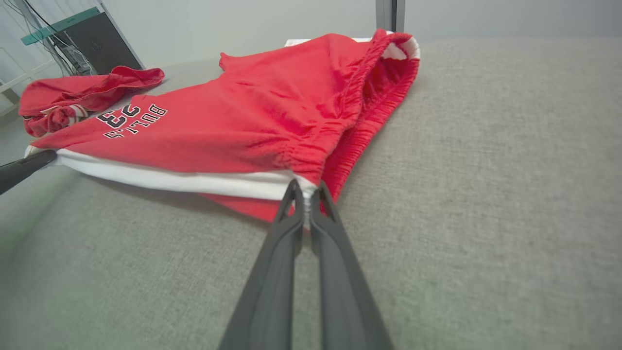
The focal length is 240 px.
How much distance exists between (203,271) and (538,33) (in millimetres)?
689

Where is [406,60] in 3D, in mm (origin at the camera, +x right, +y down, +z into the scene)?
(80, -93, 194)

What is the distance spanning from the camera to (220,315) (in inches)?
4.72

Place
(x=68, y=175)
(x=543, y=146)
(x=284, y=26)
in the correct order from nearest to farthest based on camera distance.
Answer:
(x=543, y=146) < (x=68, y=175) < (x=284, y=26)

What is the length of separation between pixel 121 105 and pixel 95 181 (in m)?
0.199

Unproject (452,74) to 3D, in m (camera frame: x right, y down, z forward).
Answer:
(0.131, -0.090, 0.214)

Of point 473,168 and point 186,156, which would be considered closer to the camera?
point 473,168

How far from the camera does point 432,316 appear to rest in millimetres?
98

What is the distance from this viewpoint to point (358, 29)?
1.901 feet

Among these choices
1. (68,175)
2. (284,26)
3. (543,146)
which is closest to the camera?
(543,146)

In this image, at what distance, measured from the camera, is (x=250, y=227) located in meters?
0.149

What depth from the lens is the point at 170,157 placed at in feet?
0.561

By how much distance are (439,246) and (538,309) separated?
0.043 metres

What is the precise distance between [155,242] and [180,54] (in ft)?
3.084

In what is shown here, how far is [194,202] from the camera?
174mm

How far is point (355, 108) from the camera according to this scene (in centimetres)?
16.2

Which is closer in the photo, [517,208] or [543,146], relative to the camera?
[517,208]

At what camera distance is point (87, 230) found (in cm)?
18.4

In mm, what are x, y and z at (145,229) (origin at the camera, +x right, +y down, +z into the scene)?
(-118, 41, 169)

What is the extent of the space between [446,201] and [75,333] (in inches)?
9.10

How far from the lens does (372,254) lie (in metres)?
0.121

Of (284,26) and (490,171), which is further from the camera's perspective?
(284,26)

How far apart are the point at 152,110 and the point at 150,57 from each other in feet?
3.118
